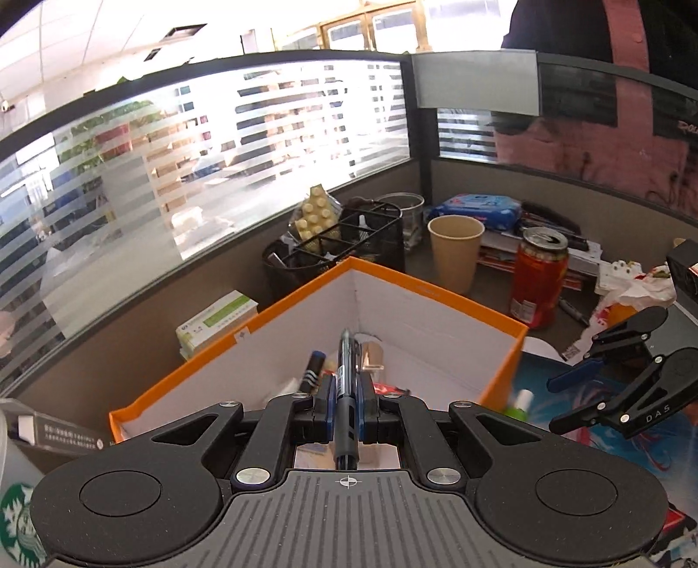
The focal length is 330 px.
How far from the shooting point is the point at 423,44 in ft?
9.207

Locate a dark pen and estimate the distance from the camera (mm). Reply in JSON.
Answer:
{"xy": [348, 372], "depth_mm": 132}

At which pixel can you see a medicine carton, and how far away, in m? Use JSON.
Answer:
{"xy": [218, 319], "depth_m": 0.345}

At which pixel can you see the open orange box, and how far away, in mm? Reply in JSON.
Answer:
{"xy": [436, 302], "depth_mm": 285}

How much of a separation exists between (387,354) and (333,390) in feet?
0.794

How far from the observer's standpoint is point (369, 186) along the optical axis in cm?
51.9

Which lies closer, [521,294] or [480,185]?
[521,294]

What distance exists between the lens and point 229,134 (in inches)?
12.61

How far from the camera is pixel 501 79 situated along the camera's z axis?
1.343 feet

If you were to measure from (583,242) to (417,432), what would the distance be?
0.512m

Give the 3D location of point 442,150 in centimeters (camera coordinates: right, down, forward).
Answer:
(18.4, -30.3, 58.3)

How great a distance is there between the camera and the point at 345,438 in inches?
4.17

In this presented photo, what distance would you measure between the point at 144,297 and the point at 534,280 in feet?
1.399

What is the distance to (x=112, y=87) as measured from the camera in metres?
0.196

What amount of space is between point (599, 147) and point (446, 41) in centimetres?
352.9

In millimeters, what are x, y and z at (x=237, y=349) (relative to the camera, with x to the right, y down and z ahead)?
(-99, 42, 271)

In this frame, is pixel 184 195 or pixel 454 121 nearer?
pixel 184 195

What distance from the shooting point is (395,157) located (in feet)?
1.830

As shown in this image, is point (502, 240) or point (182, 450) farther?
point (502, 240)

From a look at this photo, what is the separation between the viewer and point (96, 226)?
241mm
